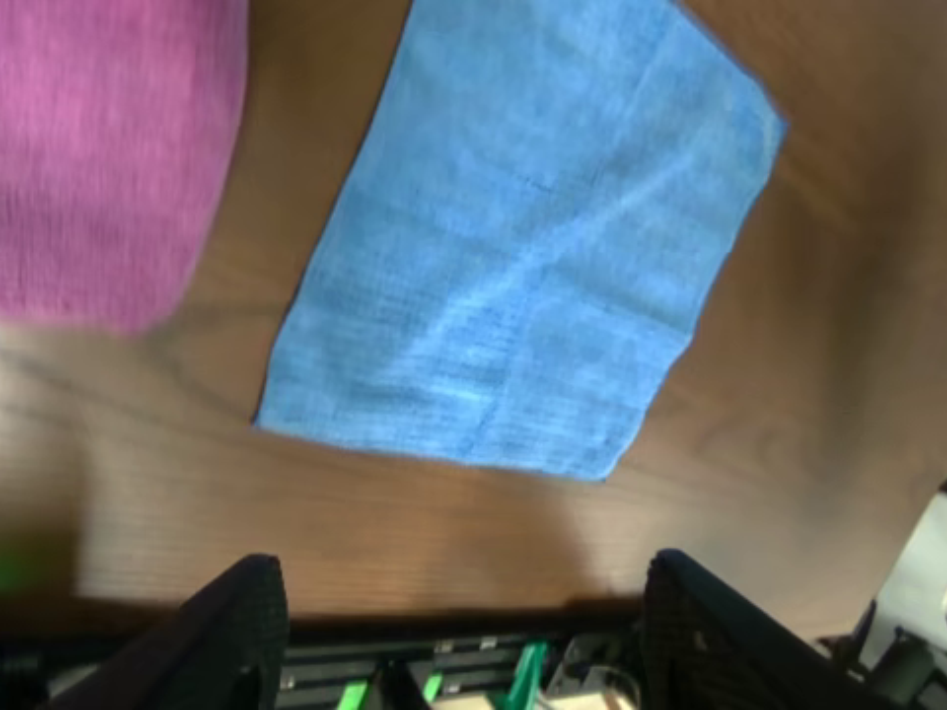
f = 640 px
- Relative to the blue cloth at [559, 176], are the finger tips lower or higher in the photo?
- Lower.
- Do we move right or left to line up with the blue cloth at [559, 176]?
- Right.
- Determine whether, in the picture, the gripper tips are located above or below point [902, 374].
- Below.
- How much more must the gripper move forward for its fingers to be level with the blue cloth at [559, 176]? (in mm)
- 319 millimeters.
